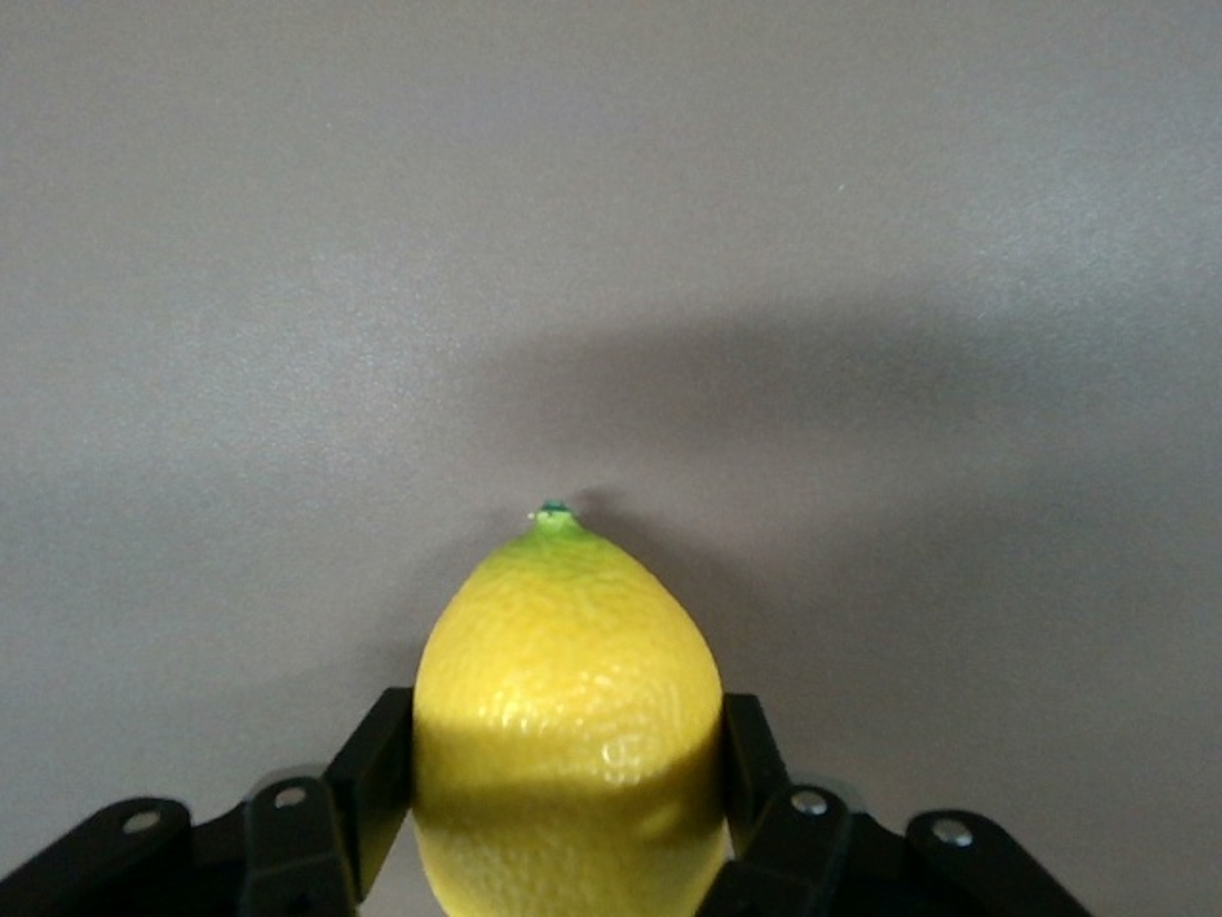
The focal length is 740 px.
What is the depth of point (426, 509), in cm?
17.8
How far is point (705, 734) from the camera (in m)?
0.136
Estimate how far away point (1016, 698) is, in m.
0.184
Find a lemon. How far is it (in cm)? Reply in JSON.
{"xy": [566, 717], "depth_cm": 12.3}
